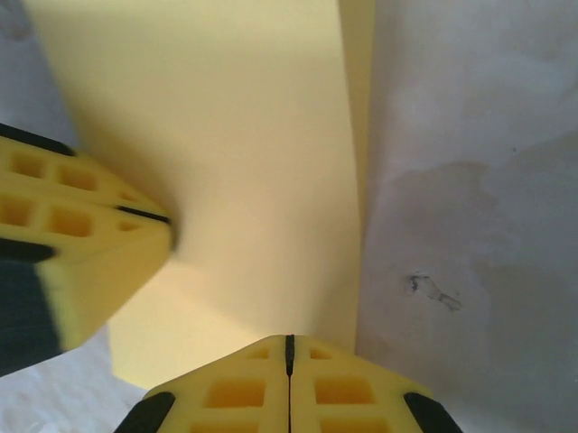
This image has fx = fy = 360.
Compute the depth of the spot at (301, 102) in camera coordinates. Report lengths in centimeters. It's 9.1 centimeters away.
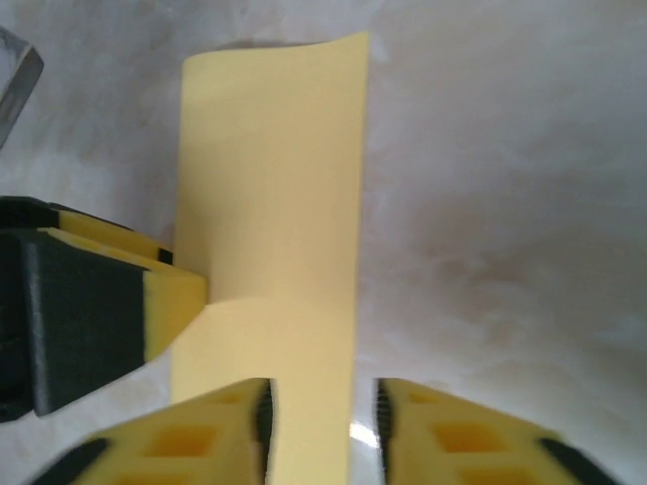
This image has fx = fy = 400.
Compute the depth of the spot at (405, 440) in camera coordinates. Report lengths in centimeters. It's 6.5 centimeters away.
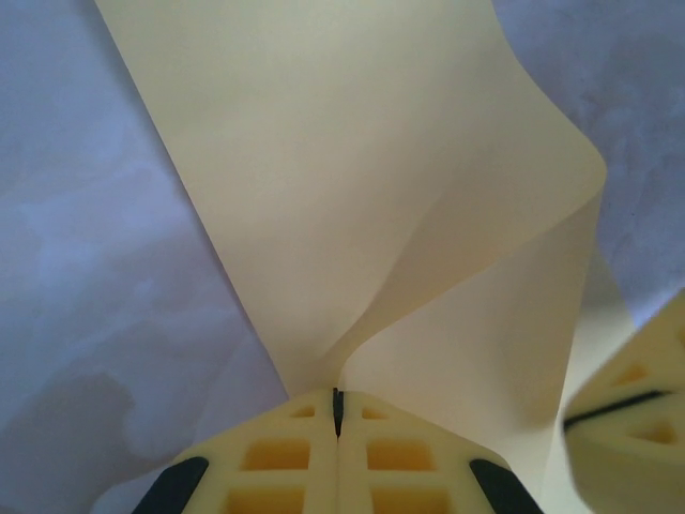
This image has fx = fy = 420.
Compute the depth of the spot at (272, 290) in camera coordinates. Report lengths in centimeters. It's 9.6 centimeters away.
